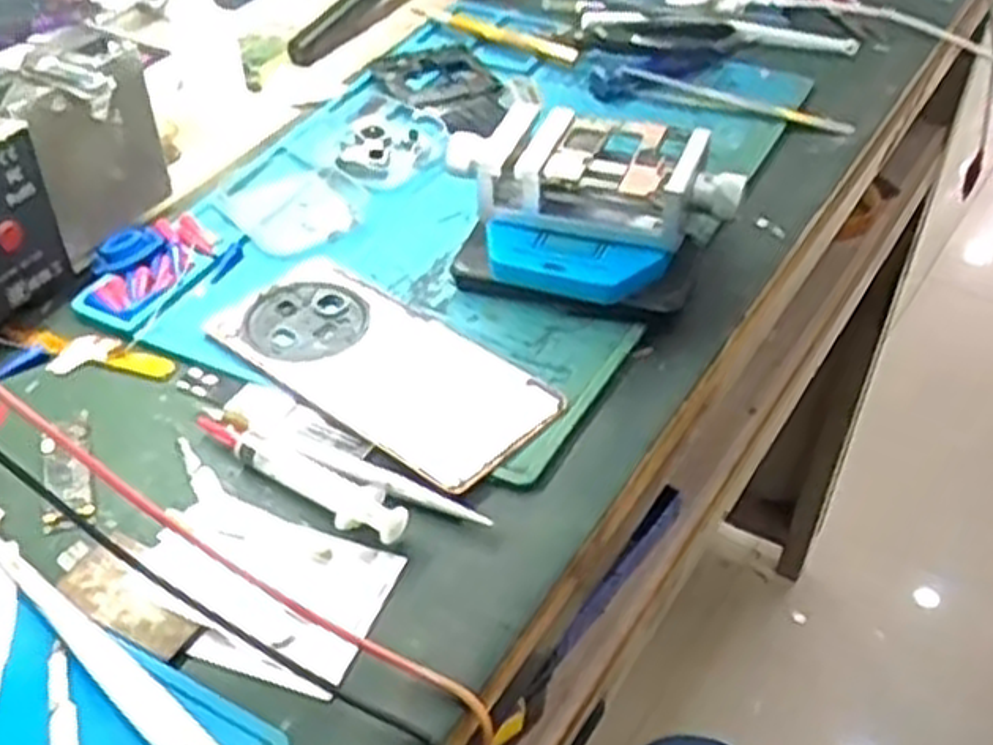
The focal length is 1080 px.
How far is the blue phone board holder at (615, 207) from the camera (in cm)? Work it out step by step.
Edges: (445, 155), (743, 198)
Actual size ~ 14.2 cm
Apparent size = sqrt((743 - 445)**2 + (198 - 155)**2) = 301 px
Depth = focal length * actual size / apparent size = 1080 * 14.2 / 301 = 51.0 cm
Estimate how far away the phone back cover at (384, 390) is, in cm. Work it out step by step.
Edges: (262, 289), (515, 452)
Actual size ~ 13.3 cm
Apparent size = sqrt((515 - 262)**2 + (452 - 289)**2) = 301 px
Depth = focal length * actual size / apparent size = 1080 * 13.3 / 301 = 47.7 cm
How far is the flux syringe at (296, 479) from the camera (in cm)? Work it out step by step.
Edges: (200, 426), (409, 520)
Actual size ~ 9.2 cm
Apparent size = sqrt((409 - 200)**2 + (520 - 426)**2) = 229 px
Depth = focal length * actual size / apparent size = 1080 * 9.2 / 229 = 43.4 cm
